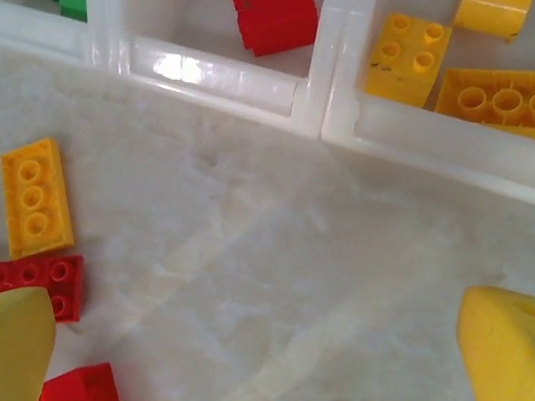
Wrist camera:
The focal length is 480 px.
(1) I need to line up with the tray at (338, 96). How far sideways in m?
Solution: 0.038 meters to the right
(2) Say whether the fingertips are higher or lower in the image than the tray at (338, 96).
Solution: lower
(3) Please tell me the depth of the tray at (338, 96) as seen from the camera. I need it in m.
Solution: 0.216 meters
